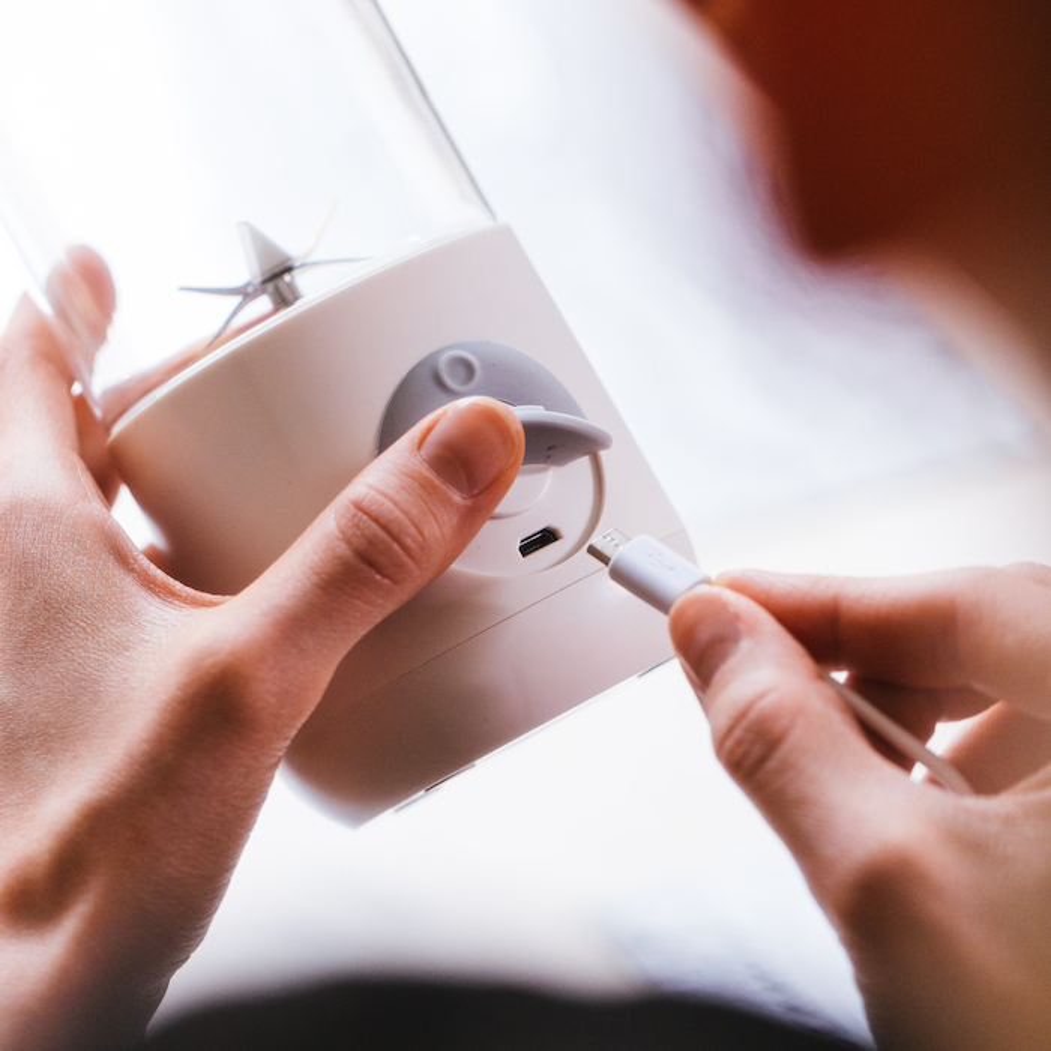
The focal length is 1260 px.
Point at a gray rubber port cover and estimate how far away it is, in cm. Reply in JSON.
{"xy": [505, 385], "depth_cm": 21.8}
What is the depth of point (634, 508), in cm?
22.9
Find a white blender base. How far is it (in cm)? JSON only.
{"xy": [326, 433], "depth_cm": 21.3}
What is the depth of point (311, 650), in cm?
19.7
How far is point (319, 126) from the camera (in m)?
0.261
